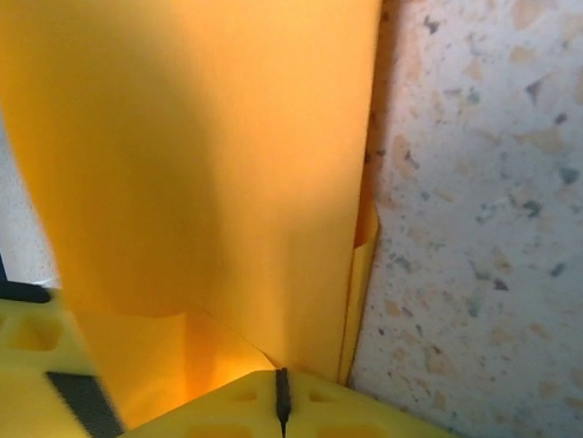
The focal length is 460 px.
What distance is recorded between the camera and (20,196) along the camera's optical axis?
346mm

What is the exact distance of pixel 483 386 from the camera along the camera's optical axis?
0.061 meters

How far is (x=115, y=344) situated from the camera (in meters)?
0.098

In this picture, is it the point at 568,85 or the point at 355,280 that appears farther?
the point at 355,280

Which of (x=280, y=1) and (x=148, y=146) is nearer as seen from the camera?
(x=280, y=1)

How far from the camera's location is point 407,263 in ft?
0.219

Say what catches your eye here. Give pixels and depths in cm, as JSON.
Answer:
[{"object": "paper", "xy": [195, 115], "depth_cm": 8.2}]

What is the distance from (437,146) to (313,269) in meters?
0.029

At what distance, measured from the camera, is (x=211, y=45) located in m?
0.075

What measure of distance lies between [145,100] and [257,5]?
30 millimetres

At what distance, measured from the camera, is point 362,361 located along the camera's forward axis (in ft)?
0.259

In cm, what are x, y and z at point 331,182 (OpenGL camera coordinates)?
(0.6, 0.6, -7.0)

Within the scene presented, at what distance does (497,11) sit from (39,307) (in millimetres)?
109

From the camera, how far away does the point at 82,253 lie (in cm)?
9.8

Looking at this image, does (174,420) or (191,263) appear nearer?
(174,420)

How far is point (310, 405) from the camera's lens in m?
0.074

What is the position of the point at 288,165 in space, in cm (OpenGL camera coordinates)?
(0.0, 0.8, -7.4)
